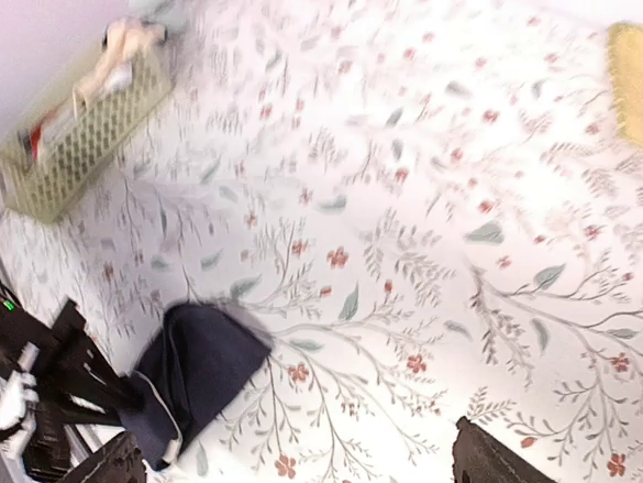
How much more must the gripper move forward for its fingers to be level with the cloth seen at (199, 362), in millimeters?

About 169 millimeters.

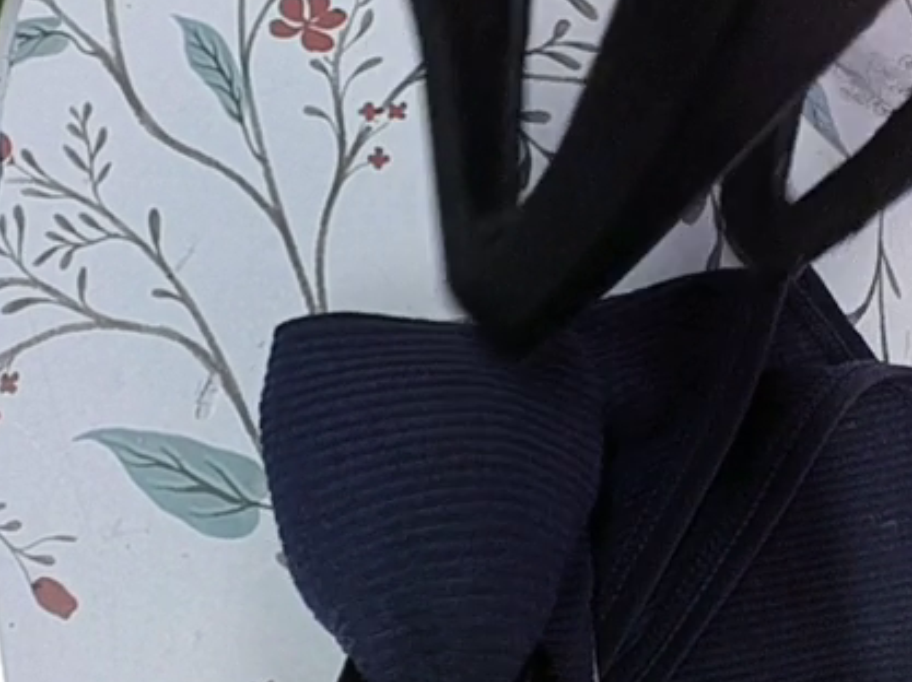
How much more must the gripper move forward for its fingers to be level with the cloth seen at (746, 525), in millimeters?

About 31 millimeters.

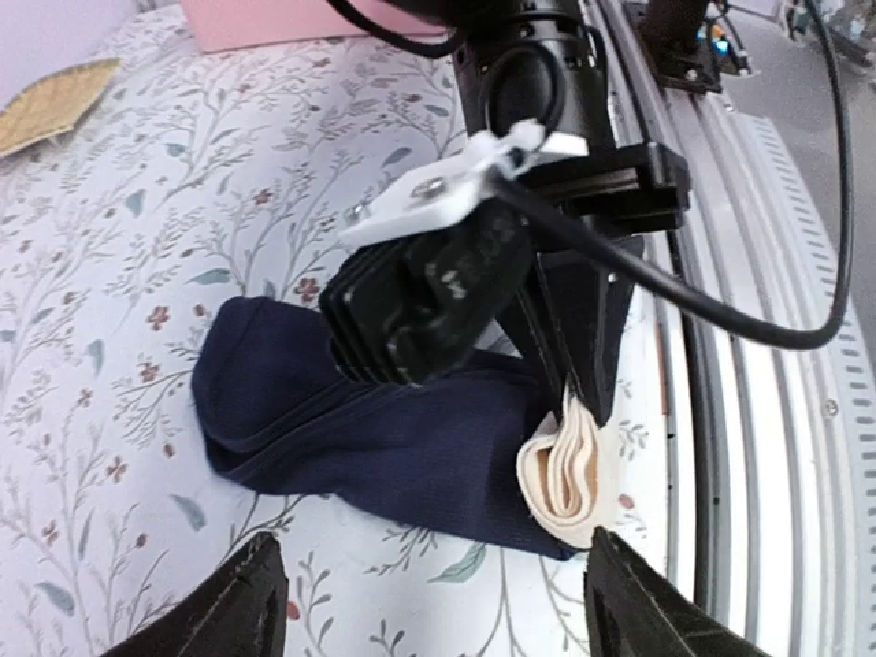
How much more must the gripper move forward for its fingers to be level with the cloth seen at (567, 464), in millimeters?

About 61 millimeters.

